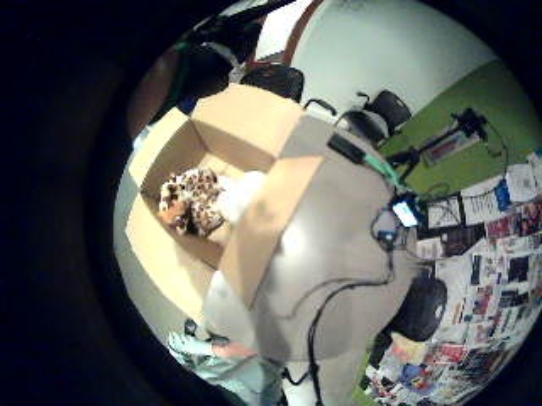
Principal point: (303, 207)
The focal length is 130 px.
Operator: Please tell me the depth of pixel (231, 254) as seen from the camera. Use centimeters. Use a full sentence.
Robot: In this image, the depth of pixel (231, 254) is roughly 15.7 centimetres.
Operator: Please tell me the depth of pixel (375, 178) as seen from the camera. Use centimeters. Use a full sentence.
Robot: In this image, the depth of pixel (375, 178) is roughly 48.3 centimetres.
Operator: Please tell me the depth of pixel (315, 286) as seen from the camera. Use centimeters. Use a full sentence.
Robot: In this image, the depth of pixel (315, 286) is roughly 32.5 centimetres.
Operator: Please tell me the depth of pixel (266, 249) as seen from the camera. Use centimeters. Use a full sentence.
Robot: In this image, the depth of pixel (266, 249) is roughly 12.3 centimetres.
